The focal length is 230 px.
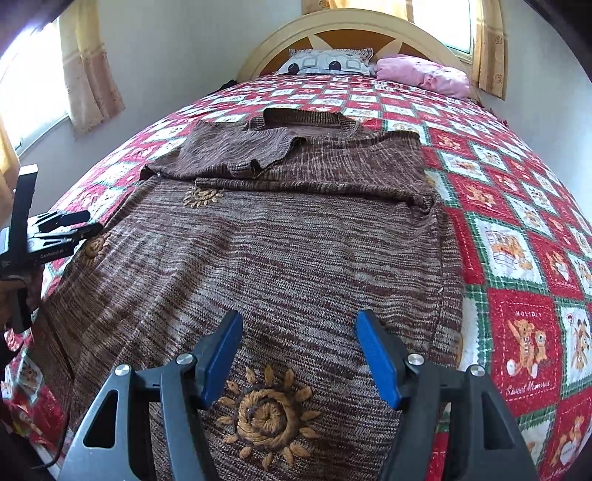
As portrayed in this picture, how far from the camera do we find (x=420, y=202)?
0.17 metres

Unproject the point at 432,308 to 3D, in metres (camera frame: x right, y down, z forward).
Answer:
(0.077, 0.031, 0.112)

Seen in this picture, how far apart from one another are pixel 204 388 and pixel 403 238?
152 mm

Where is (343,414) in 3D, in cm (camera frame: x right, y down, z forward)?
(2.1, 7.6, 8.7)

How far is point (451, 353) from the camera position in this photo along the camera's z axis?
0.311 ft

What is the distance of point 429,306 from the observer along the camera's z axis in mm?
114

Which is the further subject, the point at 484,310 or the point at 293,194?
the point at 293,194

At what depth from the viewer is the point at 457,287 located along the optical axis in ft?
0.38

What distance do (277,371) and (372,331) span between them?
0.05 m

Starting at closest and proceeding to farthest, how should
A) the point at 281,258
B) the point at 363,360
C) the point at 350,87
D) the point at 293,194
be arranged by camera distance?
the point at 363,360, the point at 281,258, the point at 293,194, the point at 350,87

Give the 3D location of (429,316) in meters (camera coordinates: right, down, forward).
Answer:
(0.073, 0.035, 0.110)

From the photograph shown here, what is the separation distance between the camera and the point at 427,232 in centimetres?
14.8

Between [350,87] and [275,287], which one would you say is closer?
[275,287]

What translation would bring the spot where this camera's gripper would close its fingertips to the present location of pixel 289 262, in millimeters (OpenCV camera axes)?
(-7, -32, 22)

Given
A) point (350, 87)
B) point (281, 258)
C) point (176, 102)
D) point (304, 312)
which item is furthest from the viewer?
point (176, 102)

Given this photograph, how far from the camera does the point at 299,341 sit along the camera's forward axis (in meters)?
0.11

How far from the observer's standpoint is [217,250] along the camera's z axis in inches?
6.77

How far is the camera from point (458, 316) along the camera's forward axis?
0.10m

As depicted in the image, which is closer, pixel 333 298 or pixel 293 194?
pixel 333 298

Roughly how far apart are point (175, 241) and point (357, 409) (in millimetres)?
191

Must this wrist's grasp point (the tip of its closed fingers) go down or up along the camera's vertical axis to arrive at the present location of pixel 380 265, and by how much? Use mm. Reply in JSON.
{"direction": "up", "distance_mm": 30}

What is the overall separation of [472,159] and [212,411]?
1.538ft

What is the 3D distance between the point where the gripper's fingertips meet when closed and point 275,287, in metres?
0.02

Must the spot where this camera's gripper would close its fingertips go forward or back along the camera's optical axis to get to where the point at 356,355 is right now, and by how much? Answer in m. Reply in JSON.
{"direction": "back", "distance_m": 0.024}

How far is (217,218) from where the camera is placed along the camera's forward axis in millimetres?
198

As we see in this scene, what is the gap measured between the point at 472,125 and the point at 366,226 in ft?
2.10

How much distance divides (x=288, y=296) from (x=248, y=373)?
0.05 metres
